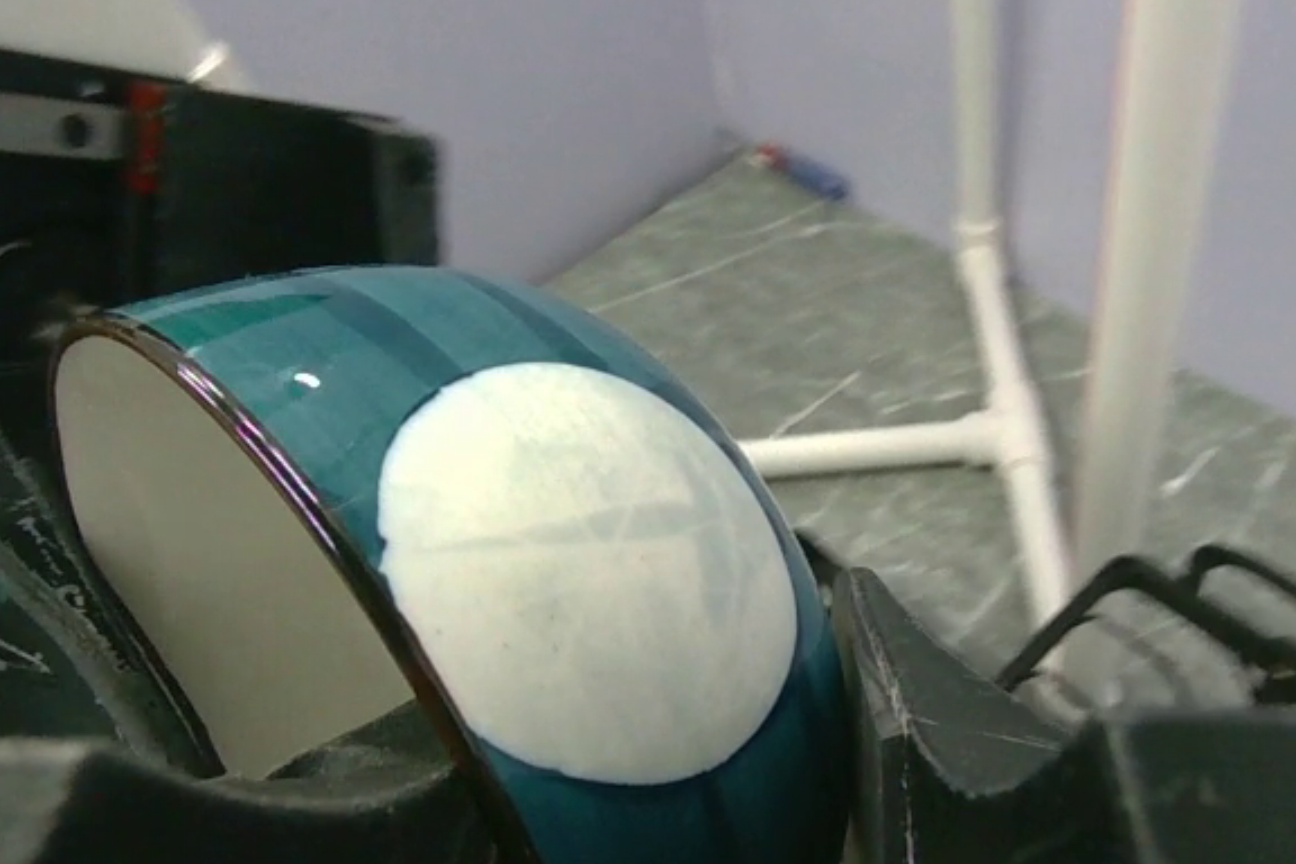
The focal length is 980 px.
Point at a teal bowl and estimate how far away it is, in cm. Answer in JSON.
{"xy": [412, 491], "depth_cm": 7.9}
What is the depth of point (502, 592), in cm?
7.9
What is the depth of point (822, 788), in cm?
9.8
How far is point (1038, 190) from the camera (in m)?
0.676
